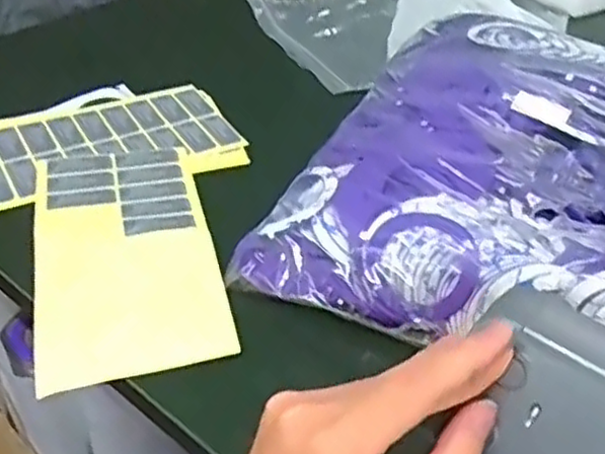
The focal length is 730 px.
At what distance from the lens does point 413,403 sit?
0.268 metres

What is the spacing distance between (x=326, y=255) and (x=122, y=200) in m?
0.161

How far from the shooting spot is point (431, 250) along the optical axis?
39.2 centimetres

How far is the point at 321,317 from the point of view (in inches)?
17.37

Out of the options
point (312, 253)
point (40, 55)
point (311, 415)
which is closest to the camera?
point (311, 415)

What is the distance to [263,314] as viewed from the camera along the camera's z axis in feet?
1.432

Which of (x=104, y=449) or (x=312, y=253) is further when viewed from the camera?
(x=104, y=449)

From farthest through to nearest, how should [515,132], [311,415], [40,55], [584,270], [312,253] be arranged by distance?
[40,55], [515,132], [312,253], [584,270], [311,415]

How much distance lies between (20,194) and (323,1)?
16.26 inches

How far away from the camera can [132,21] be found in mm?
811

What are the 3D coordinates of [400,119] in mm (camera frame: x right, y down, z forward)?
(66, -72, 495)

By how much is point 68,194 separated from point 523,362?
32.6 centimetres

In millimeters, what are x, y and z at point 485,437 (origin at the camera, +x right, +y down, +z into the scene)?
(73, 84, 295)

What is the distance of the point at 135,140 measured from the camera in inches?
21.93

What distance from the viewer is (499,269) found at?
1.230 ft

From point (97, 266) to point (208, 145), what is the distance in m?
0.127

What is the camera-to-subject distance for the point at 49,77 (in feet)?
2.417

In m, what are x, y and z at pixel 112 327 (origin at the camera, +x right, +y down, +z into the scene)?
(-0.139, 0.074, 0.536)

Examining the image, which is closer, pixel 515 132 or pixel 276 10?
pixel 515 132

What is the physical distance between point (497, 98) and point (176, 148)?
231mm

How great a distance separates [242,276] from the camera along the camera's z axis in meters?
0.423

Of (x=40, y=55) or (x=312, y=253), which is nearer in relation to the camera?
(x=312, y=253)

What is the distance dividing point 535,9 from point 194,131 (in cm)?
42.7
